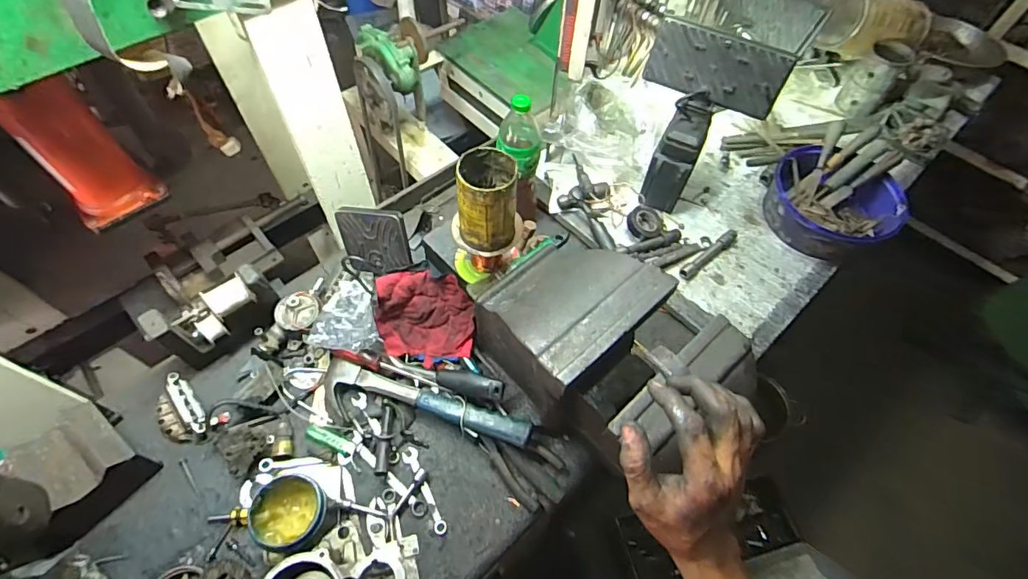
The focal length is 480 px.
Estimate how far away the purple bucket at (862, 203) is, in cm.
91.1
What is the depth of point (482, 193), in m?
0.587
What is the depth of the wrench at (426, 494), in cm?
69.5
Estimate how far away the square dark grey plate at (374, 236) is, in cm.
70.4
